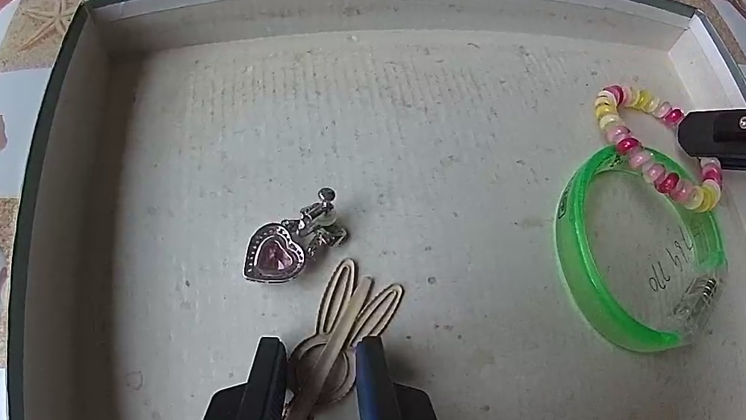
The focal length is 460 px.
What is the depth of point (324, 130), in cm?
15.8
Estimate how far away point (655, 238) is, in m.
0.143
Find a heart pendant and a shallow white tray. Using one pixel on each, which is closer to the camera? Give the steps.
Heart pendant: at (273, 256), depth ≈ 13.4 cm
Shallow white tray: at (203, 111), depth ≈ 16.2 cm
Comparison: 13.4 < 16.2
Closer to the camera: heart pendant
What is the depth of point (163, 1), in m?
0.151
